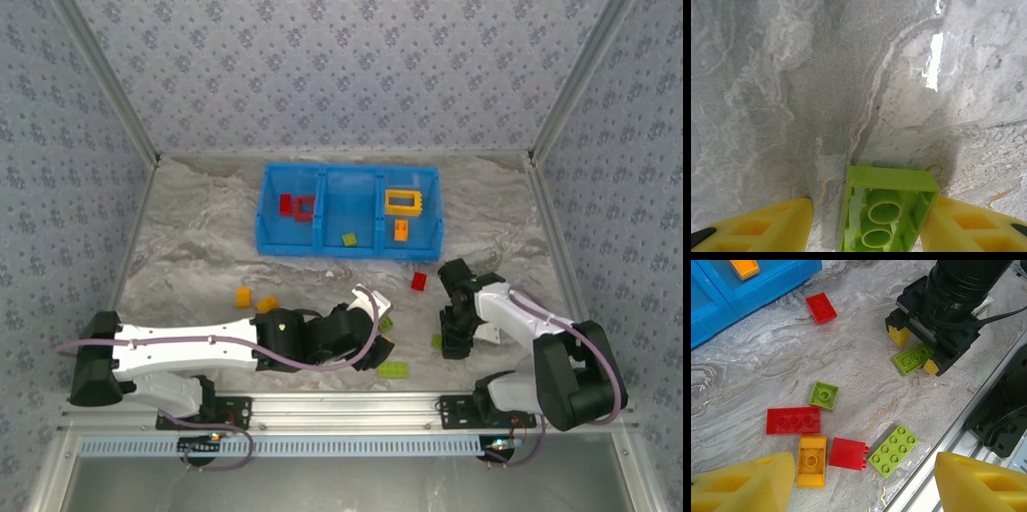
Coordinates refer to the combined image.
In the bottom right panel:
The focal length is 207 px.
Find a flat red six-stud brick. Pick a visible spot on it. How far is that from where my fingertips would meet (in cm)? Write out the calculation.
Where the fingertips would meet: at (864, 463), depth ≈ 9.3 cm
Flat red six-stud brick: at (793, 420), depth ≈ 25.4 cm
Ahead = object depth − fingertip depth = 25.4 − 9.3 = 16.1 cm
Right of the fingertips ≈ -8.5 cm
Down from the fingertips ≈ 0.7 cm
Straight-line distance = √(ahead² + right² + down²) = √(16.1² + (-8.5)² + 0.7²) = 18.2 cm
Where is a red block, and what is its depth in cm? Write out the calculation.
Pixel: (847, 453)
Edges: (830, 451), (864, 456)
Size in pixels = √((864 − 830)² + (456 − 451)²) = 34 px
Real size ≈ 3.9 cm
Distance = focal length × real size / size in pixels = 207 × 3.9 / 34 = 23.7 cm
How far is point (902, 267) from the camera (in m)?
0.386
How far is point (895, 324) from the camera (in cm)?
26.6
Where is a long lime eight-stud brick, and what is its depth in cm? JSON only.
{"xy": [893, 450], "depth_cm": 25.4}
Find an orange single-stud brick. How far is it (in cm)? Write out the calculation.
Pixel: (812, 460)
Edges: (810, 488), (812, 435)
Size in pixels = √((812 − 810)² + (488 − 435)²) = 53 px
Real size ≈ 5.9 cm
Distance = focal length × real size / size in pixels = 207 × 5.9 / 53 = 23.0 cm
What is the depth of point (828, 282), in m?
0.357
